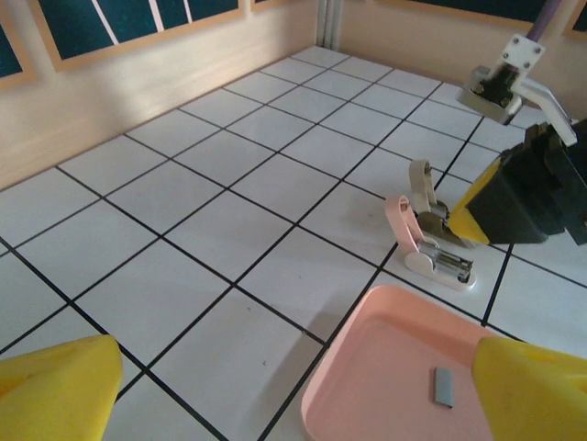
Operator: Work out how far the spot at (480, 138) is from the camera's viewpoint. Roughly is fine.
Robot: 0.54 m
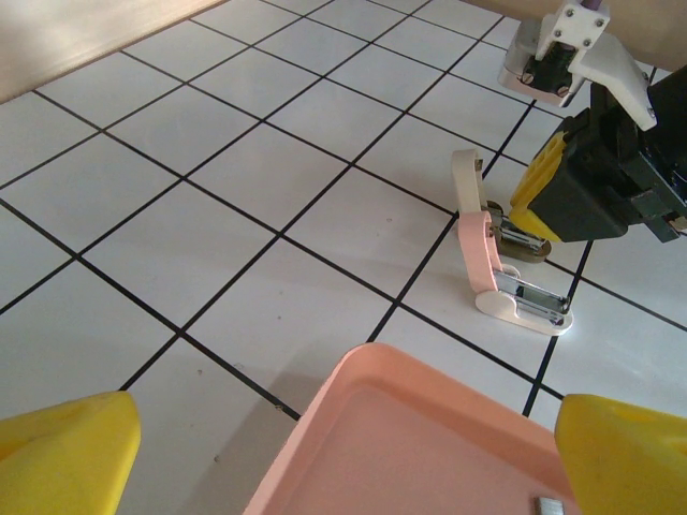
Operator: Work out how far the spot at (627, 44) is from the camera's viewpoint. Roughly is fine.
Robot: 0.57 m
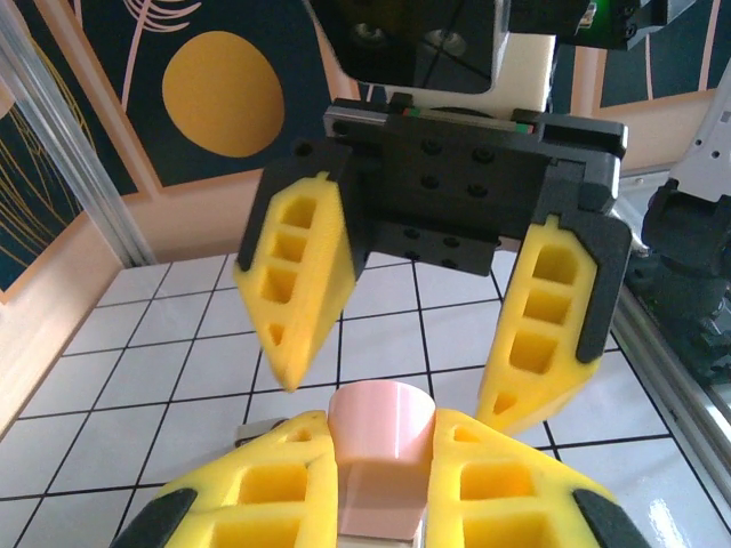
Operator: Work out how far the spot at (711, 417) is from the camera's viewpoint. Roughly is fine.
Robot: 0.39 m
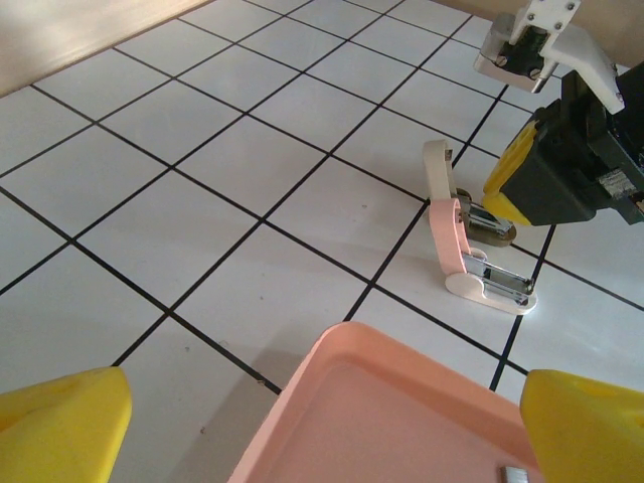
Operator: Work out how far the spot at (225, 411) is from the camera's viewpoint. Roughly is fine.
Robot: 0.23 m
